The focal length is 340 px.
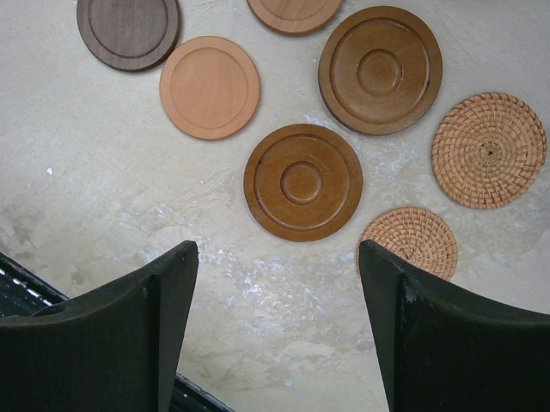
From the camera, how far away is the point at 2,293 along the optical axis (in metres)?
0.329

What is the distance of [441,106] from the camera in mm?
311

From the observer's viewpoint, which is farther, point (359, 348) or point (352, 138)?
point (359, 348)

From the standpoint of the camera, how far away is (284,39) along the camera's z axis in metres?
0.301

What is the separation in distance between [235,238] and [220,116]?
0.115 meters

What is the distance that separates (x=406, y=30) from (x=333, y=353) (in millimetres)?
316

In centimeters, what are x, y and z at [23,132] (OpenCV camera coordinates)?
(-24.0, -7.3, 31.1)

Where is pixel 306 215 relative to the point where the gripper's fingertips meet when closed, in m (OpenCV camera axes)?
(0.025, -0.011, 0.168)

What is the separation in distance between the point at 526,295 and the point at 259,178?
0.971 feet

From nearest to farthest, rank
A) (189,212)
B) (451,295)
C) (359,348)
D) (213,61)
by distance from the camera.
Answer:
(451,295), (213,61), (189,212), (359,348)

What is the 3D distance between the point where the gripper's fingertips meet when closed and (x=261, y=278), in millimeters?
193

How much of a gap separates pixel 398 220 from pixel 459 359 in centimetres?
27.0

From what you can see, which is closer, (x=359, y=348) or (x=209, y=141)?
(x=209, y=141)

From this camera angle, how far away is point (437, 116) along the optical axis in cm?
31.2

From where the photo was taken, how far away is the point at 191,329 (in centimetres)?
34.3

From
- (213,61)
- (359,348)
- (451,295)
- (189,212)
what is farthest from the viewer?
(359,348)

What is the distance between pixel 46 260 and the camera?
1.082 feet

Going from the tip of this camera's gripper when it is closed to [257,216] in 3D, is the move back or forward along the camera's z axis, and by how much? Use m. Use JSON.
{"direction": "forward", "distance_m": 0.166}

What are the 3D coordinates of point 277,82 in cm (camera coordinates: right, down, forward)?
(-0.3, -11.6, 30.7)

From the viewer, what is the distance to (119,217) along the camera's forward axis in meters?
0.324

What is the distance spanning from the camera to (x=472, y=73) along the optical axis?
307 mm

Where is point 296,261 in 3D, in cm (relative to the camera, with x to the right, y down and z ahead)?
(1.6, 5.0, 33.3)

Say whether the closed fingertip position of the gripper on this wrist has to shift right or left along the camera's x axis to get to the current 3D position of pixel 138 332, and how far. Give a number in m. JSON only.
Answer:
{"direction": "left", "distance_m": 0.036}

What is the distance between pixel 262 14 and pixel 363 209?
0.199 metres

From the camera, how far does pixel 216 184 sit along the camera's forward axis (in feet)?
1.051

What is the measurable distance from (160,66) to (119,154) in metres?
0.090

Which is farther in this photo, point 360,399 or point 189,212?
point 360,399
